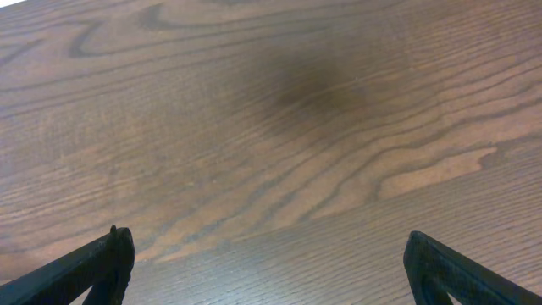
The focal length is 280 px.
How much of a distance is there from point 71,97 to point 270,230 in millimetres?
269

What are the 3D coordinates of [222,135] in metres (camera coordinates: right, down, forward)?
(-0.048, -0.016, 0.287)

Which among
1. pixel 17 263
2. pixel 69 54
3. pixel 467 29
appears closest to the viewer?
pixel 17 263

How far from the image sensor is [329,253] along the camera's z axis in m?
0.25

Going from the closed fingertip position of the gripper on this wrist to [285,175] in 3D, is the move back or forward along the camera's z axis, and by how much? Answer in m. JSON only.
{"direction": "forward", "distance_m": 0.178}

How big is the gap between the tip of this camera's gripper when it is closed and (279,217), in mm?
172

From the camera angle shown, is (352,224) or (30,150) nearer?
(352,224)

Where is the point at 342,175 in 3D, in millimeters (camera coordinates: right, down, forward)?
(73, 24, 269)

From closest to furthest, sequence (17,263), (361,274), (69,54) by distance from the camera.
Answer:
(361,274) → (17,263) → (69,54)

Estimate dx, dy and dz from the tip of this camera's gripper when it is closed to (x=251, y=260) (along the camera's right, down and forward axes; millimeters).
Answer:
(-16, 67, 162)

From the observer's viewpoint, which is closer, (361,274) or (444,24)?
(361,274)

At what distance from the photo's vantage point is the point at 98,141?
11.64 inches

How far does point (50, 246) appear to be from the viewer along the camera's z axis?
27.4cm

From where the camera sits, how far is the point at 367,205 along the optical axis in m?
0.26

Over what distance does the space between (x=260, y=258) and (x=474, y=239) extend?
0.20m

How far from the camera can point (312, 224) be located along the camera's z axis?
26.1 cm

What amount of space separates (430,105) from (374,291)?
190 mm

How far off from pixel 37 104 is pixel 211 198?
23.3 centimetres

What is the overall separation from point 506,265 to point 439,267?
0.794 feet

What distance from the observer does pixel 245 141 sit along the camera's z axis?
0.28 m

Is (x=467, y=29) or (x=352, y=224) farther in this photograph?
(x=467, y=29)

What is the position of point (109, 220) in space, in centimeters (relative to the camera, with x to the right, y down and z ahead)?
(-16.0, 7.0, 27.5)

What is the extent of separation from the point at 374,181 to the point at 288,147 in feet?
0.30

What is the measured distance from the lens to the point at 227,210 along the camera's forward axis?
0.883 ft

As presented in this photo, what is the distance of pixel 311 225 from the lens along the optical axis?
0.26 m

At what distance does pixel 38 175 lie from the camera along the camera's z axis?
292 mm

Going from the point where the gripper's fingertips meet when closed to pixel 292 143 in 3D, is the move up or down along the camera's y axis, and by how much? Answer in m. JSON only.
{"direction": "up", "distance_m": 0.043}
